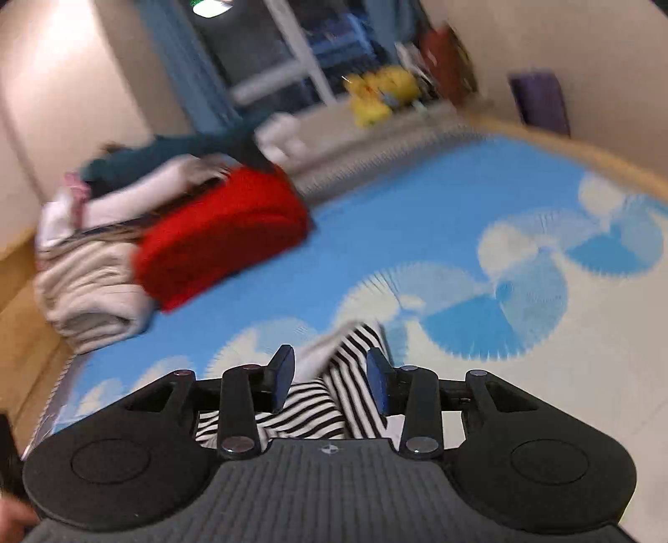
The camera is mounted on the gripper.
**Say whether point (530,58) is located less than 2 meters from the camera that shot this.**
yes

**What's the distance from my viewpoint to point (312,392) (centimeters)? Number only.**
40.9

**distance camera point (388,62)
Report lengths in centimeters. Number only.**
145.3

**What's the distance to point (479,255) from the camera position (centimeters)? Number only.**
53.3

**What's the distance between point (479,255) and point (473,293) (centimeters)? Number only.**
10.5

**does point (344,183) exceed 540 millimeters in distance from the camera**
yes

